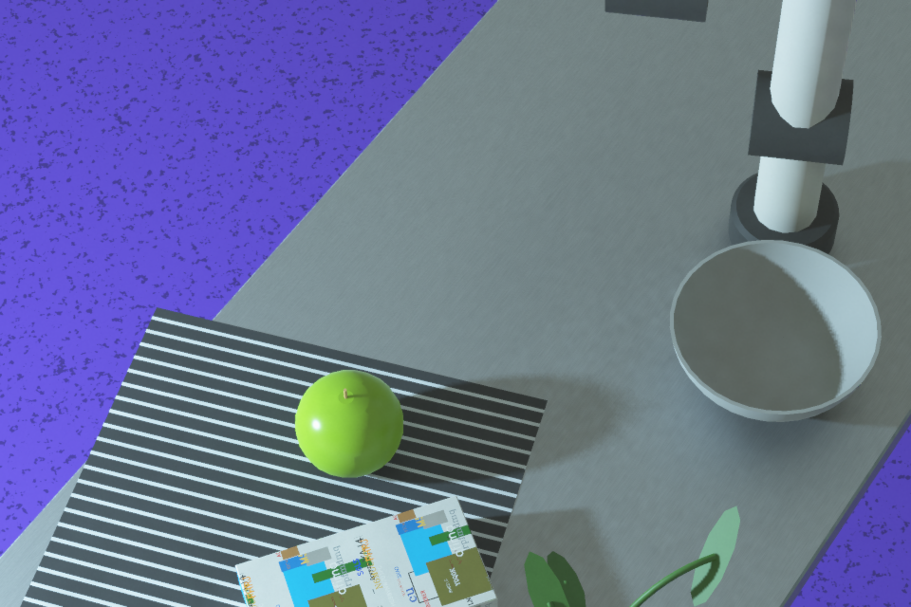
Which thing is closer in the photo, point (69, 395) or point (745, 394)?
point (745, 394)

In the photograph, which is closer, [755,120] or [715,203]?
[755,120]

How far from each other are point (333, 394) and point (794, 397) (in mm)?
355

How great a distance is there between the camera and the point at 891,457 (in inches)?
98.00

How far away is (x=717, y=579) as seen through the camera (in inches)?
46.61

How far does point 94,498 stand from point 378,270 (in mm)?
293

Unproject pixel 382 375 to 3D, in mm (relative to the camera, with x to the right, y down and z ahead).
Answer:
(-56, 56, 1669)

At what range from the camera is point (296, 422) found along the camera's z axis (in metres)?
1.590

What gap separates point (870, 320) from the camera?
5.346 ft

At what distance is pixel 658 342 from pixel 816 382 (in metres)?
0.126

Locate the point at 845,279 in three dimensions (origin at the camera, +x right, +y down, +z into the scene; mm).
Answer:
(299, -19, 1651)

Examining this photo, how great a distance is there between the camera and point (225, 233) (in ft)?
8.855

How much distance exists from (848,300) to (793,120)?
0.527 ft

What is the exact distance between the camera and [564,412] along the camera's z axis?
1646mm

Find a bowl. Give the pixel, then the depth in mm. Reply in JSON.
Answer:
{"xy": [774, 330], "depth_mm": 1678}

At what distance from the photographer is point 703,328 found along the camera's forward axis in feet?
5.470

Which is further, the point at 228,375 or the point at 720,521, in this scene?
the point at 228,375

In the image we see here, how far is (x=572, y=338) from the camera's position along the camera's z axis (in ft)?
5.525
